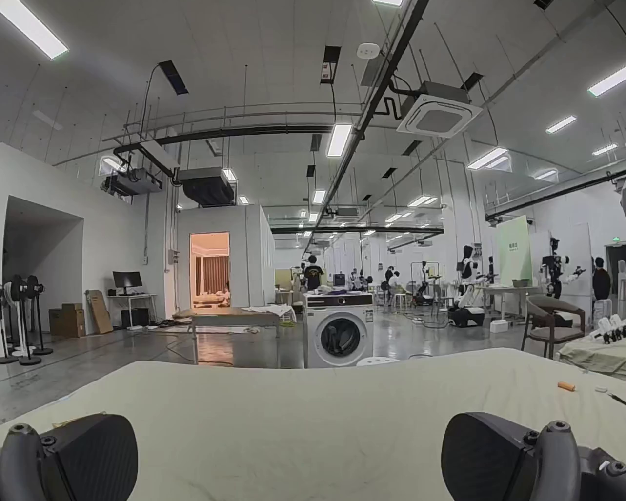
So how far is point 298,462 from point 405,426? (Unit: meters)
Approx. 0.312 m
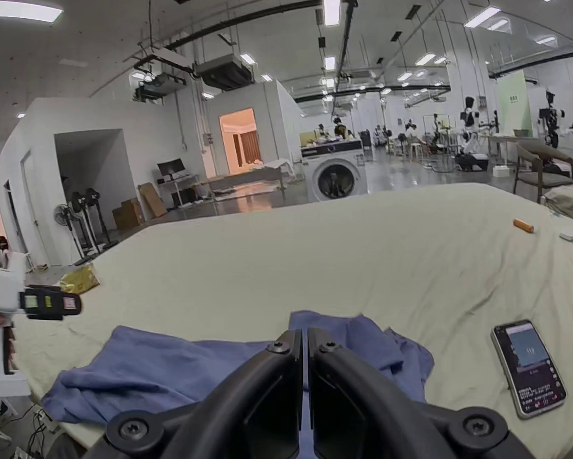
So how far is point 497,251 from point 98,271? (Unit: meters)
Approx. 1.337 m
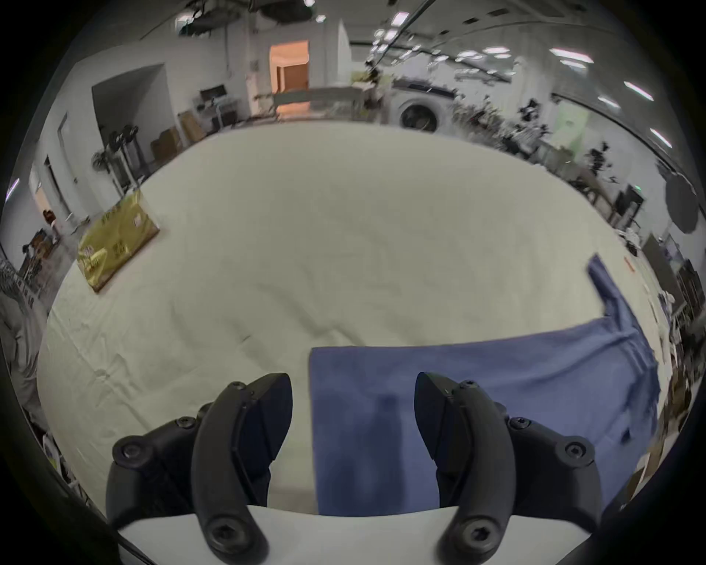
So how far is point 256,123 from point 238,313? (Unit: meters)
Approx. 5.826 m
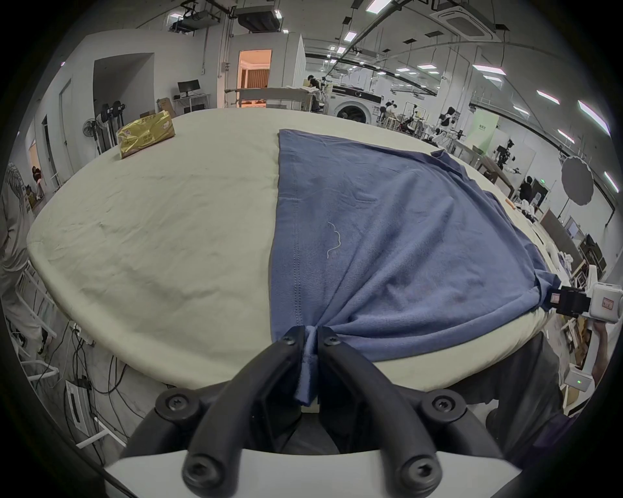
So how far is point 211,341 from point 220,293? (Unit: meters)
Approx. 0.032 m
